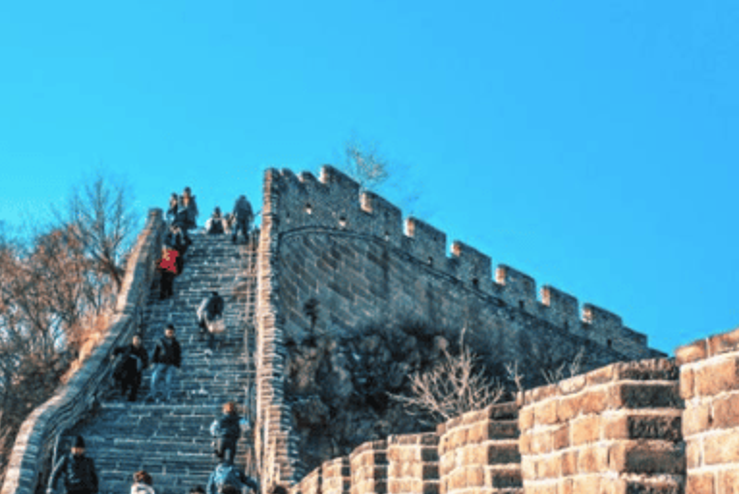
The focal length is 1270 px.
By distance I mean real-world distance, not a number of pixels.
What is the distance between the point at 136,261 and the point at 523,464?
920 inches

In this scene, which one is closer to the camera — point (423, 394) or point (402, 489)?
point (402, 489)

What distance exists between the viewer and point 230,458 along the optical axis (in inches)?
734

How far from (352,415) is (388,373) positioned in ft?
9.12

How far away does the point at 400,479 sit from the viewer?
8728mm

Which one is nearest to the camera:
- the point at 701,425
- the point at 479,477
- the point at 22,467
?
the point at 701,425

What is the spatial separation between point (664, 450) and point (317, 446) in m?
25.1

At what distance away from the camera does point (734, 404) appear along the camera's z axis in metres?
3.72

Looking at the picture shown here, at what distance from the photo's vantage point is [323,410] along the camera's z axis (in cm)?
2955

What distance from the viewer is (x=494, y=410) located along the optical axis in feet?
20.2

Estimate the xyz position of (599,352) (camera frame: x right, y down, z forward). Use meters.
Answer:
(7.42, 3.42, 41.42)

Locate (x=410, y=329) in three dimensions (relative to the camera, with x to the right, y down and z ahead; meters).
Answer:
(1.13, 2.31, 35.73)

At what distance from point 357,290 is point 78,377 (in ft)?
44.8

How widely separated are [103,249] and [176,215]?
1667 centimetres

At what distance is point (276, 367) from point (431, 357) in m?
12.1

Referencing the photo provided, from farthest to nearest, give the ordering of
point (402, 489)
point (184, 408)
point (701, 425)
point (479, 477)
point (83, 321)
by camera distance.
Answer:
point (83, 321), point (184, 408), point (402, 489), point (479, 477), point (701, 425)

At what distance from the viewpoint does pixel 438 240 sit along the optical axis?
38.3 m

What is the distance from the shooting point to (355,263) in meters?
34.4

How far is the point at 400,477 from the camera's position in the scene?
8.73 metres

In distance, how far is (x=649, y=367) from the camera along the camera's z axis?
4.44 m

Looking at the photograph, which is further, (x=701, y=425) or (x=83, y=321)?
(x=83, y=321)

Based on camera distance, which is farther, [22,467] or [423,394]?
[423,394]

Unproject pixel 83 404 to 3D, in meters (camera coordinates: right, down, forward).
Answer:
(-4.80, 2.64, 21.05)
